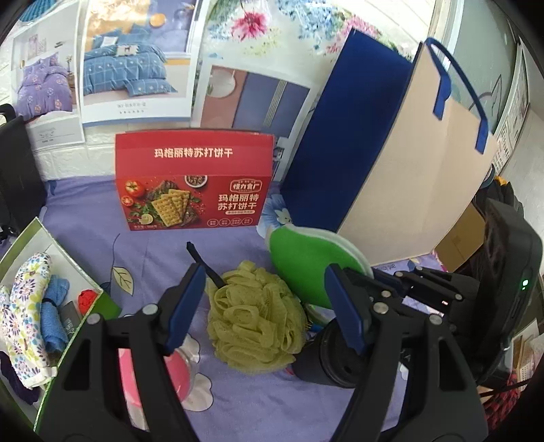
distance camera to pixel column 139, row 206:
288 millimeters
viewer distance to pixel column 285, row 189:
457 millimeters
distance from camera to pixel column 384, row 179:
239 millimeters
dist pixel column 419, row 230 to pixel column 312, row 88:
354 millimeters
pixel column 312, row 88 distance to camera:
330 millimeters
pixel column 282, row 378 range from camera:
223 millimeters
